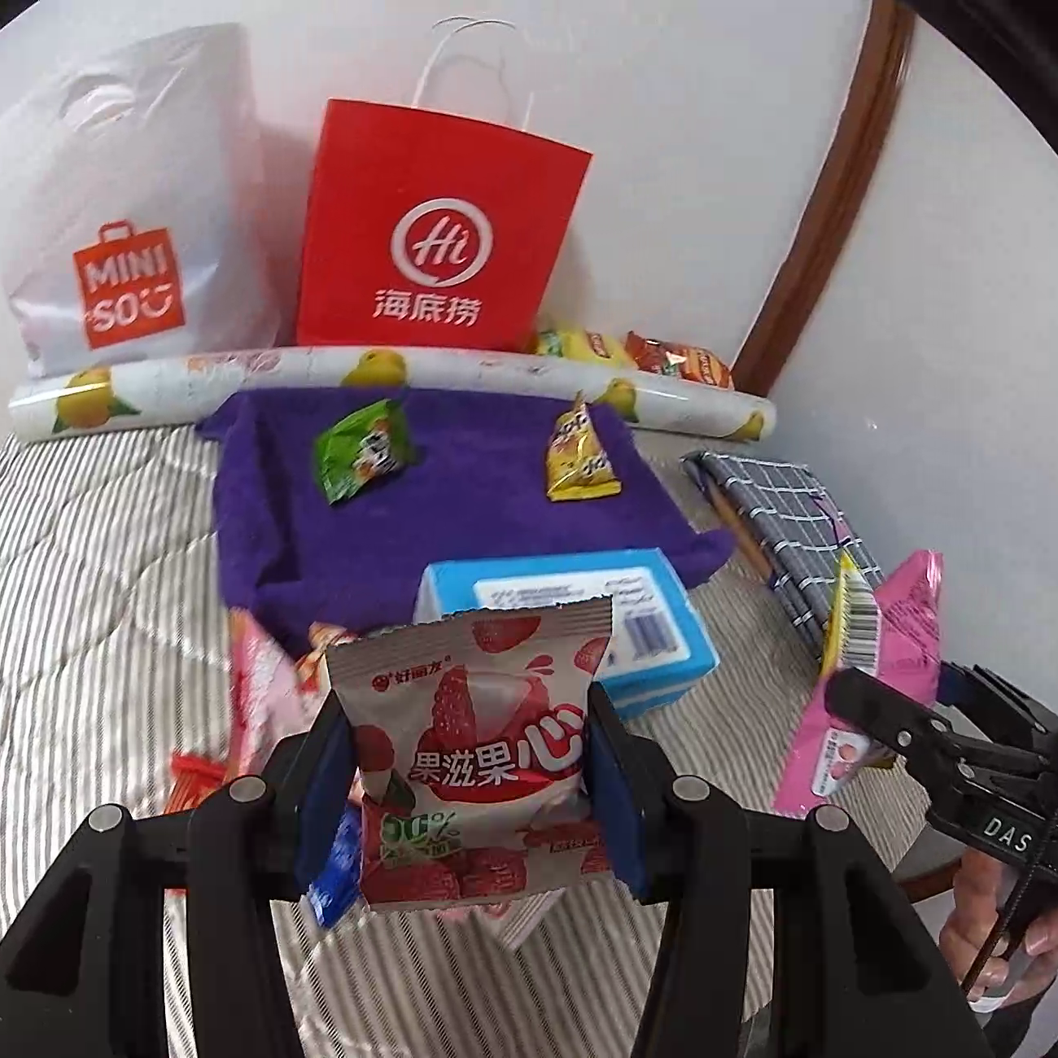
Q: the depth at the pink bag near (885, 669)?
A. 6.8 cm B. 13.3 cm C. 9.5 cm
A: B
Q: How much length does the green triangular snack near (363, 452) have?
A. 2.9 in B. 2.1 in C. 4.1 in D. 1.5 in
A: A
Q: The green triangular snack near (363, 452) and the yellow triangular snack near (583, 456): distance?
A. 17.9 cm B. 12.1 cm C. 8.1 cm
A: A
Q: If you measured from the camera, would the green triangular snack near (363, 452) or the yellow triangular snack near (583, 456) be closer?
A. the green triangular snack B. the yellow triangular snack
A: A
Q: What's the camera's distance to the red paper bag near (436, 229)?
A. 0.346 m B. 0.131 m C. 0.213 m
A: A
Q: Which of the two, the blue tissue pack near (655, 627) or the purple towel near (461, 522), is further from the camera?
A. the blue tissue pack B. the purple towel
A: B
